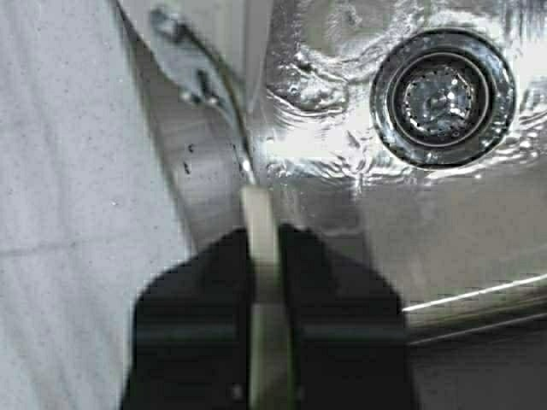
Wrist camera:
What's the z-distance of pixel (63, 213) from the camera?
32.8 centimeters
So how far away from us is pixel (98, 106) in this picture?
31.7 centimeters
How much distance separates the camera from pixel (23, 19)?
32.6 centimeters
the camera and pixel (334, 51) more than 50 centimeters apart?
No
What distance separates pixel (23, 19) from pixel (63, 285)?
15.5 centimeters
